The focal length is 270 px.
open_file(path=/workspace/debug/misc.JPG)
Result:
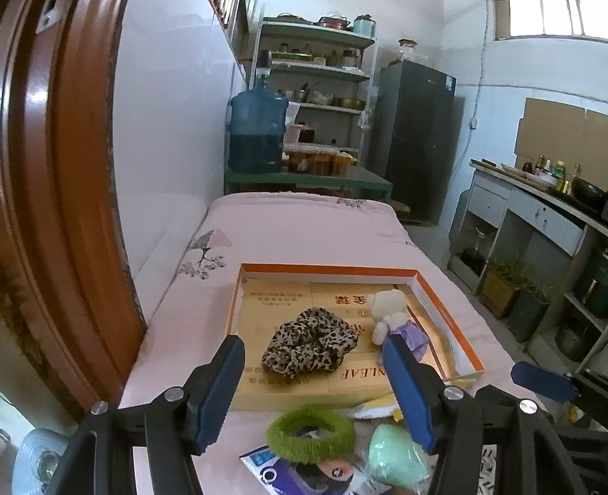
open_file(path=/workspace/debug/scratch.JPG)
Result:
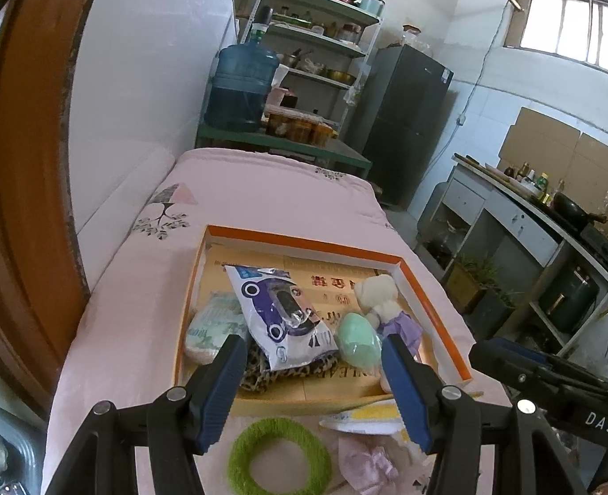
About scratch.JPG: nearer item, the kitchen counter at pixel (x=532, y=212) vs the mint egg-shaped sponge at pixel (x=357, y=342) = mint egg-shaped sponge
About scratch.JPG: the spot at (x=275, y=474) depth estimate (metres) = 0.15
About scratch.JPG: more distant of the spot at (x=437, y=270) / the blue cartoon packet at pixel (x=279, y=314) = spot at (x=437, y=270)
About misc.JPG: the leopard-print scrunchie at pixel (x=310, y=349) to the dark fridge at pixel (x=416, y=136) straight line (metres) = 2.31
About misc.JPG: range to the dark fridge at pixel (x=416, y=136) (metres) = 2.08
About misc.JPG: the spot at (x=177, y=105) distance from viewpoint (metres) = 0.41
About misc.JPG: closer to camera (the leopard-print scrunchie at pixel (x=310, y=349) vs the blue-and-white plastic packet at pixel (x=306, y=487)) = blue-and-white plastic packet
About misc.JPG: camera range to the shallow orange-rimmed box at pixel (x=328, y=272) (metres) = 0.43
